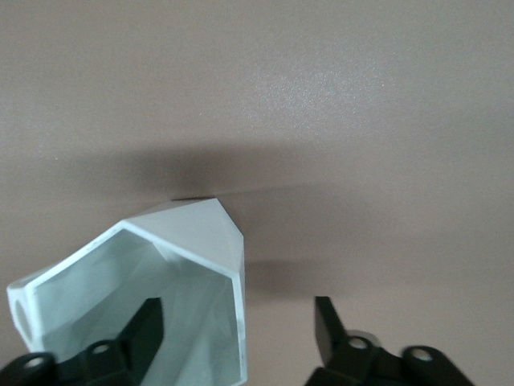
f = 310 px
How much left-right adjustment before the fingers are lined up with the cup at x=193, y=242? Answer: left by 17 mm
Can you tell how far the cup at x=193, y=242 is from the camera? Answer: about 134 mm
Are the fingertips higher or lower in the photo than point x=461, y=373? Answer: higher
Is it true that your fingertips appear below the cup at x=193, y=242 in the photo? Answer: yes
